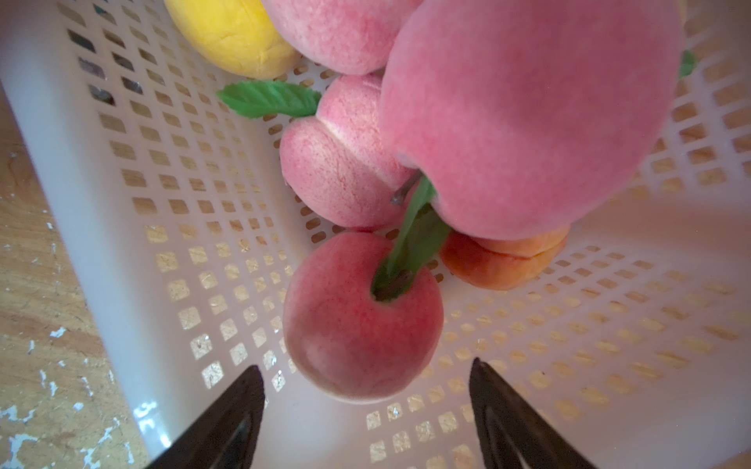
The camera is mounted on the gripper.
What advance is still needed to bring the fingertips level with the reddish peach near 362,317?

Roughly 1.2 cm

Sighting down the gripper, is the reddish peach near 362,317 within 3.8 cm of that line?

Yep

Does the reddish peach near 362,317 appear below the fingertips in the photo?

Nope

